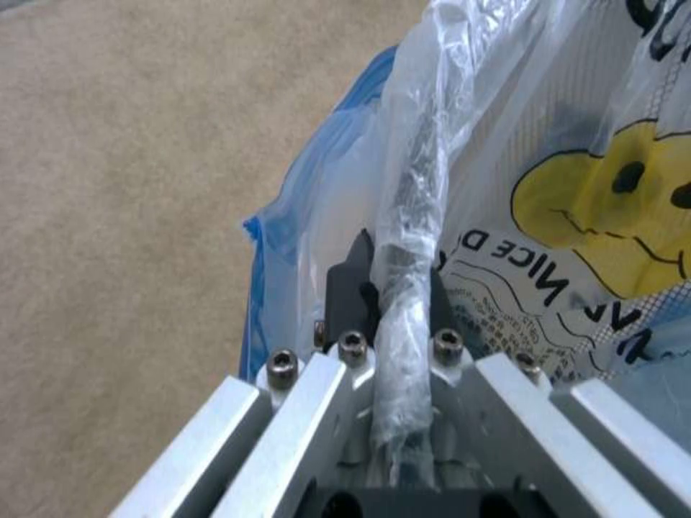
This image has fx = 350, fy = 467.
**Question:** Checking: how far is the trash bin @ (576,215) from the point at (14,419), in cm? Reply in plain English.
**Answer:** About 53.3 cm, straight-line.

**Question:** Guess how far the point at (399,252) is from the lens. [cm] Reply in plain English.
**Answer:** It's roughly 11.3 cm from the lens.

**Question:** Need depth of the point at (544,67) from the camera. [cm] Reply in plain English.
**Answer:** 15.4 cm or so.

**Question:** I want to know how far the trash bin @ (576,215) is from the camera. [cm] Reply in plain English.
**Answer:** About 19.4 cm.

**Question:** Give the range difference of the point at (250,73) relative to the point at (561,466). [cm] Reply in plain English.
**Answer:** by 58.4 cm

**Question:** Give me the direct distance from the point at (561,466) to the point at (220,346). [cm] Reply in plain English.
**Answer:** About 45.4 cm, straight-line.

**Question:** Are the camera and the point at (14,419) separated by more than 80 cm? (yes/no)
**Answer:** No.

